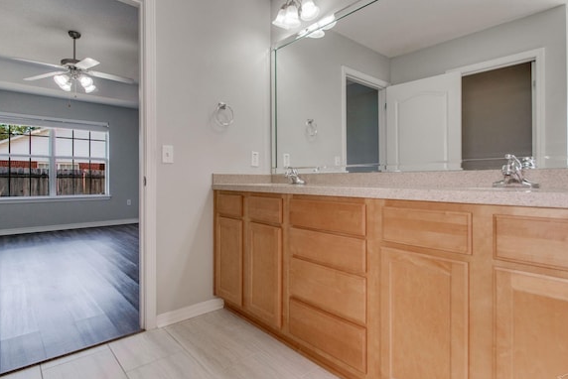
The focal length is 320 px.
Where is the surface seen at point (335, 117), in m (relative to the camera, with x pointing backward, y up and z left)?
(-2.27, 0.51, -0.37)

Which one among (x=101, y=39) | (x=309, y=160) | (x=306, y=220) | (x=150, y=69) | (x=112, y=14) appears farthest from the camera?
(x=101, y=39)

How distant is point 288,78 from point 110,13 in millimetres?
2084

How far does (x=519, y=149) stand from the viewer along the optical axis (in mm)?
1370

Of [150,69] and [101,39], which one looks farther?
[101,39]

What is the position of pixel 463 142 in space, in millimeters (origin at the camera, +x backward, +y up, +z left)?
(-1552, 232, -888)

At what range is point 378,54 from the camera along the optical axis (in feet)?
6.38

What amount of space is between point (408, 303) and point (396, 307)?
58 mm

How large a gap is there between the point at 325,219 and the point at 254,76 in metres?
1.54

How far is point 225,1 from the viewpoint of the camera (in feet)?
7.85

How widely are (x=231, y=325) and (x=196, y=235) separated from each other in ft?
2.15

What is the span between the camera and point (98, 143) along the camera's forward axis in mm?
6701

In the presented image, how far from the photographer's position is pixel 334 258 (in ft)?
4.73

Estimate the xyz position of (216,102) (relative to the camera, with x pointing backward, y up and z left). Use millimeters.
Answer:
(-2331, 628, 484)

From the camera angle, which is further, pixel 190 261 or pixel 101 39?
pixel 101 39

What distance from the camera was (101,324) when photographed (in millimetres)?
2077

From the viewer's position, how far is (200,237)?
226 cm

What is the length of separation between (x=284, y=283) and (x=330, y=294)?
346 mm

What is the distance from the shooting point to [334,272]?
1444 mm

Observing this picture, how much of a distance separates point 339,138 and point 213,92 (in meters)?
0.96

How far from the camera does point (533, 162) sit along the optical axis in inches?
52.1

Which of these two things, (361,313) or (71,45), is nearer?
(361,313)

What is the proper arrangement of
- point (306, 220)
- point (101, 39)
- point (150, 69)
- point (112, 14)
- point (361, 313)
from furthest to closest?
point (101, 39) > point (112, 14) > point (150, 69) > point (306, 220) > point (361, 313)
